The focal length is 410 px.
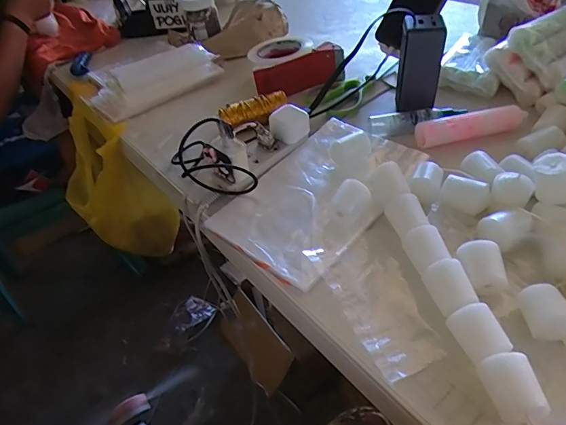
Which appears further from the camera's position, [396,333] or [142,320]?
[142,320]

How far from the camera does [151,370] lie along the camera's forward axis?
117.5 centimetres

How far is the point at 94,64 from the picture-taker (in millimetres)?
1051

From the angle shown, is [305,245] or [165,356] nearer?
[305,245]

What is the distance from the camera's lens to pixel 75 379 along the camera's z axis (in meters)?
1.195

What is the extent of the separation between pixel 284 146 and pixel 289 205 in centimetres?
11.3

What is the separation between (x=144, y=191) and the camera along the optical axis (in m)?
0.848

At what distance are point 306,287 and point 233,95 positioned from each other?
0.515 meters

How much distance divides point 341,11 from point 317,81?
0.460 metres

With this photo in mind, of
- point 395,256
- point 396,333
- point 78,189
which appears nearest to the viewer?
point 396,333

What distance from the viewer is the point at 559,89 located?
0.556m

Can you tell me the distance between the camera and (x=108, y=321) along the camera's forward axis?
1313mm

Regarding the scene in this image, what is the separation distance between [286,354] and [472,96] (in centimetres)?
64.6

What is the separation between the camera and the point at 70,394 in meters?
1.175

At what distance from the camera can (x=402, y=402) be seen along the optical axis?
0.334 metres

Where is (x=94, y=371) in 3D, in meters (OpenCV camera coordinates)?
(-0.552, 0.465, 1.209)

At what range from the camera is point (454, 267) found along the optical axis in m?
0.379

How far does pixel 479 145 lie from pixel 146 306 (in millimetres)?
1129

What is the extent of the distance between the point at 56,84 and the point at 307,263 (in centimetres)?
97.9

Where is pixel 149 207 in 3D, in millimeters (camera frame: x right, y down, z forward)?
(-283, -11, 875)

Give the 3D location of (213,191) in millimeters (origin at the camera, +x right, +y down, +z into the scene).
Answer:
(-89, -27, 528)

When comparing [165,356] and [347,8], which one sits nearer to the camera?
[347,8]

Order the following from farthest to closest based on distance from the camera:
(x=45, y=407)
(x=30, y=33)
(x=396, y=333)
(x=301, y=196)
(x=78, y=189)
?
(x=30, y=33) → (x=45, y=407) → (x=78, y=189) → (x=301, y=196) → (x=396, y=333)
